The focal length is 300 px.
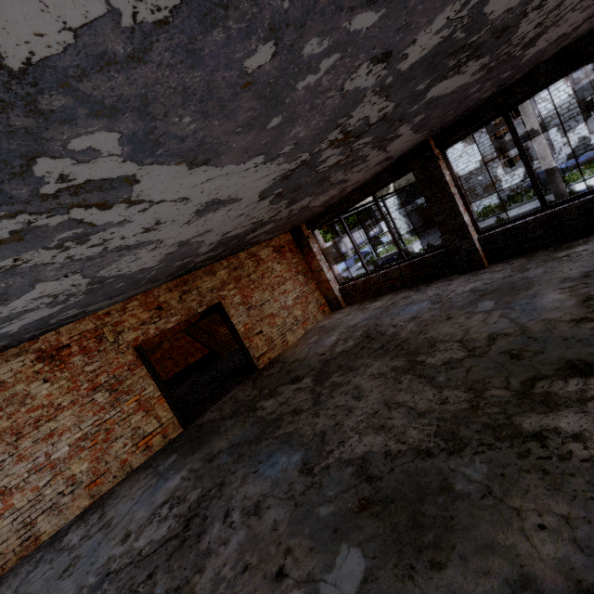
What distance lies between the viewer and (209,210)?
11.7 feet

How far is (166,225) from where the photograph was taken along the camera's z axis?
130 inches

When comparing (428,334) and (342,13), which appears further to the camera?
(428,334)

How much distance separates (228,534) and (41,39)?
395 cm

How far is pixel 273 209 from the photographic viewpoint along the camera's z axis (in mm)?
5398

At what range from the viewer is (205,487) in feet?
13.6

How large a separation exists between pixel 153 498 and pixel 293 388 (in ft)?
9.25

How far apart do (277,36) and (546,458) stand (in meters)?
3.28

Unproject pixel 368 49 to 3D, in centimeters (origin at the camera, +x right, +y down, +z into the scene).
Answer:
(49, -168, 201)

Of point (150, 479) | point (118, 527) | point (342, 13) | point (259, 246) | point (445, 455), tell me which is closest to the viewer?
point (342, 13)

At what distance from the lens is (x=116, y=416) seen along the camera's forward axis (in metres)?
6.08

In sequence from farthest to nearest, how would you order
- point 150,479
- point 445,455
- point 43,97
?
point 150,479, point 445,455, point 43,97

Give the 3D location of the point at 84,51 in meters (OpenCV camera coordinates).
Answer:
(-0.77, -0.90, 1.08)

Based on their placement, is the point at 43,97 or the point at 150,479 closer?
the point at 43,97

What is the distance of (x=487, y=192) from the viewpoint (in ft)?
74.1

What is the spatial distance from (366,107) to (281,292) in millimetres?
6847

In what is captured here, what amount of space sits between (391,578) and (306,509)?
1.07 meters

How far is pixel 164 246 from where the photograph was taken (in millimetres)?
4094

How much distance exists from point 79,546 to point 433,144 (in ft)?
31.8

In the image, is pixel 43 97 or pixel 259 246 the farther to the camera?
pixel 259 246

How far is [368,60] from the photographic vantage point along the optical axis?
84.7 inches

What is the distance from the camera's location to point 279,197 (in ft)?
15.6

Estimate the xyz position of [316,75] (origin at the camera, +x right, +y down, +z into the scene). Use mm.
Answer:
(134, -1488, 1996)
